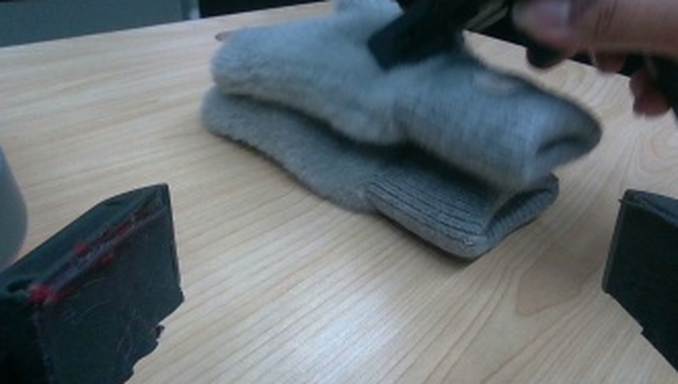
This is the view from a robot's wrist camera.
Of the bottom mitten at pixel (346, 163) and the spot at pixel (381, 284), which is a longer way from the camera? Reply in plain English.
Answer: The farther one is the bottom mitten at pixel (346, 163).
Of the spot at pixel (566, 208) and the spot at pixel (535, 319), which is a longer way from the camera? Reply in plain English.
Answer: The farther one is the spot at pixel (566, 208).
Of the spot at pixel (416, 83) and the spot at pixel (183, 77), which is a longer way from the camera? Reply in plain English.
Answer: The farther one is the spot at pixel (183, 77).
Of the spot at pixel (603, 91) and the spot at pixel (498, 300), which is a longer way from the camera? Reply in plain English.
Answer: The farther one is the spot at pixel (603, 91).
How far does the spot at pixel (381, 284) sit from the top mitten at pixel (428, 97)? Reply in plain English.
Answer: Best guess: 84 millimeters.
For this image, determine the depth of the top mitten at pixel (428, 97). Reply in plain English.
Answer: Somewhere near 195 millimeters.
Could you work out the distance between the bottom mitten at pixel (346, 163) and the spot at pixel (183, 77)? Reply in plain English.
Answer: ~211 millimeters
